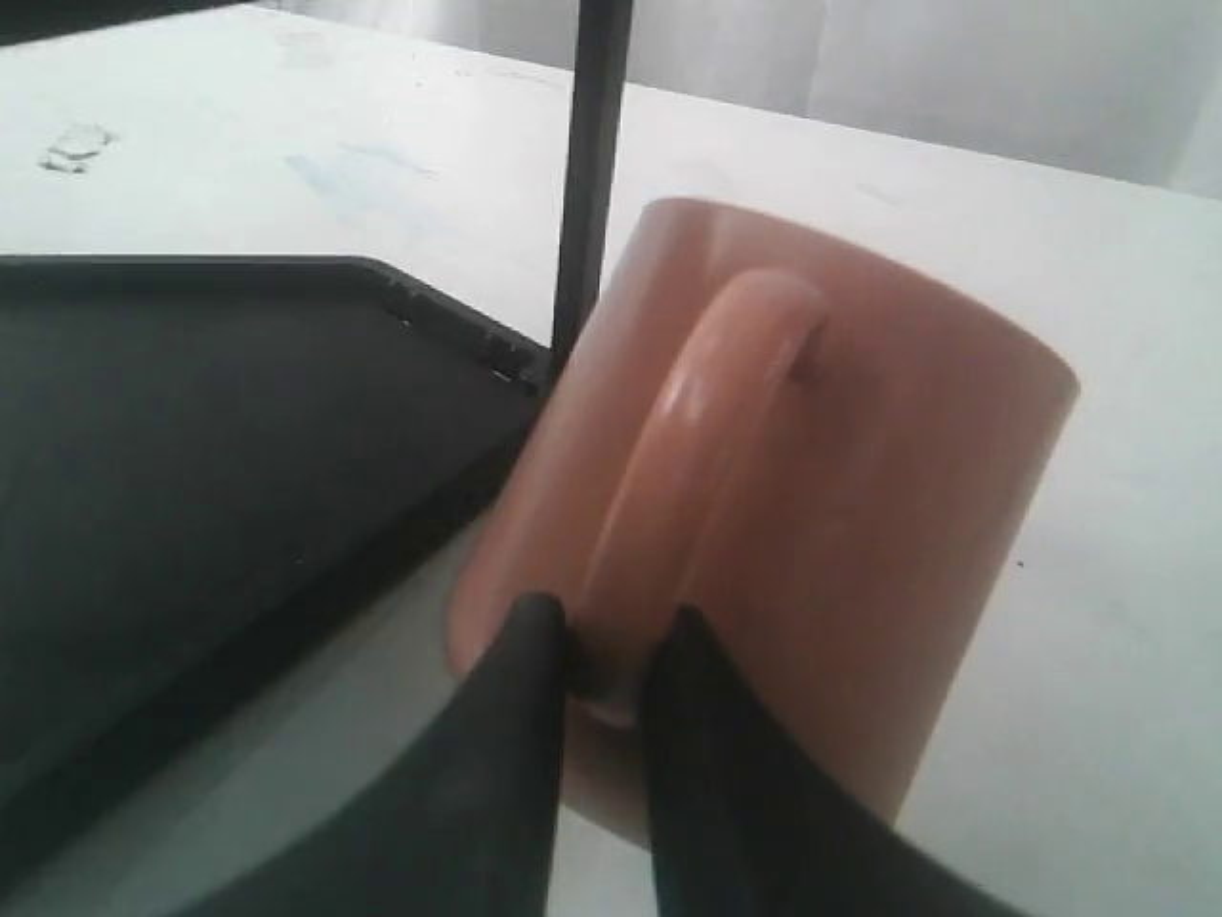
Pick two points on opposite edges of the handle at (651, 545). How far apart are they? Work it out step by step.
Actual span ≈ 5.4 cm
Edge pixels: (578, 696), (783, 273)
Span in pixels = √((783 − 578)² + (696 − 273)²) = 470 px
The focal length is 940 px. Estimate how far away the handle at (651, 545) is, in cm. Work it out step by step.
Distance = focal length × actual span / span in pixels = 940 × 5.4 / 470 = 10.8 cm
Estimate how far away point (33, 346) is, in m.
0.304
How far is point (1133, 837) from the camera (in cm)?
23.9
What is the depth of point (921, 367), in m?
0.117
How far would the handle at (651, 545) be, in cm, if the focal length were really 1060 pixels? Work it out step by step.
Distance = focal length × actual span / span in pixels = 1060 × 5.4 / 470 = 12.2 cm
